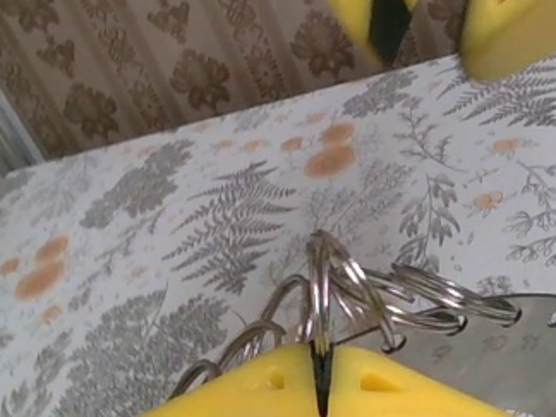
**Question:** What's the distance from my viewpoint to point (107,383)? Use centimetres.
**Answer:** I'd say 39.6 centimetres.

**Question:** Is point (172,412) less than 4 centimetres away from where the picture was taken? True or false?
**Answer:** false

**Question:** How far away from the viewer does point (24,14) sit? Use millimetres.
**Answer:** About 698 millimetres from the camera.

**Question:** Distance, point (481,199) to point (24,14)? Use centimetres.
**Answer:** ~53.0 centimetres

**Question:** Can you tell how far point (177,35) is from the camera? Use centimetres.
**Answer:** Close to 67.8 centimetres.

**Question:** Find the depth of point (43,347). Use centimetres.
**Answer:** Around 45.0 centimetres.

